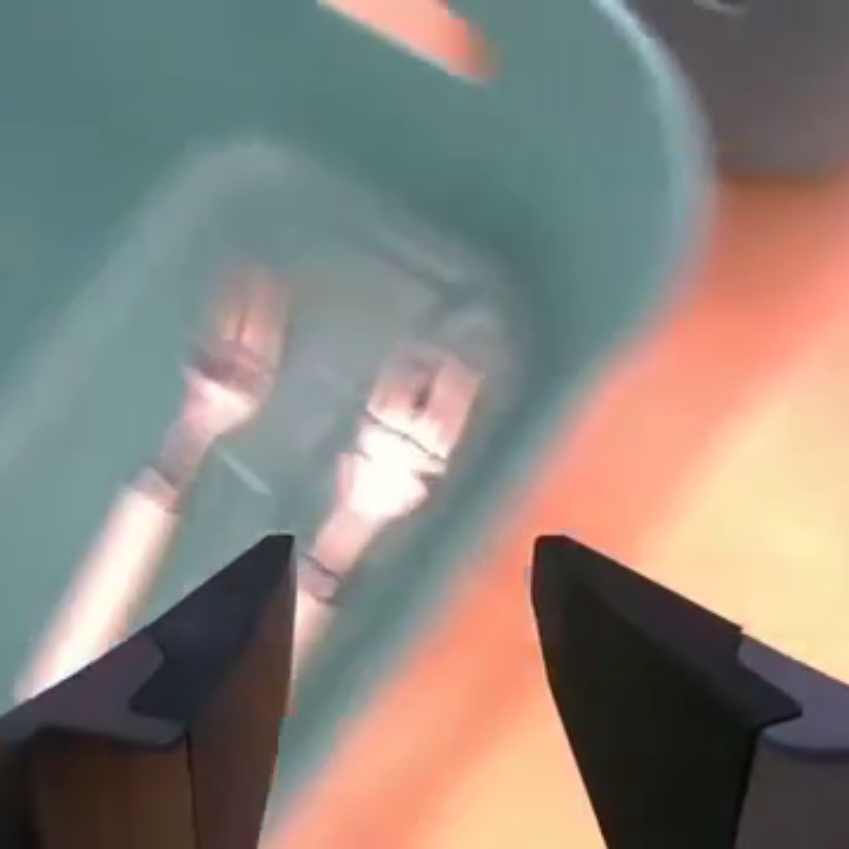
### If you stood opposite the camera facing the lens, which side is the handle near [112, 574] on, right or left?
right

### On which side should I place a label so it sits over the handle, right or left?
left

